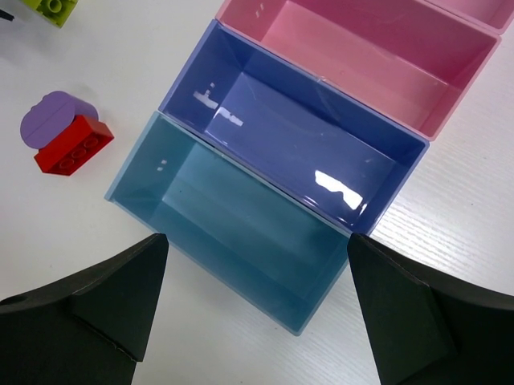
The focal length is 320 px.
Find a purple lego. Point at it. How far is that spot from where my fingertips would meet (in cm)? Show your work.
Where the fingertips would meet: at (256, 242), depth ~ 14.9 cm
Purple lego: at (52, 115), depth ~ 28.6 cm
Forward = object depth - fingertip depth = 28.6 - 14.9 = 13.7 cm
Right of the fingertips ~ -19.0 cm
Down from the fingertips ~ -9.5 cm
Distance = sqrt(forward**2 + right**2 + down**2) = sqrt(13.7**2 + (-19.0)**2 + (-9.5)**2) = 25.3 cm
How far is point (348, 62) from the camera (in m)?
0.267
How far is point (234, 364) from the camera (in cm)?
27.9
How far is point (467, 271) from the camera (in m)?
0.248
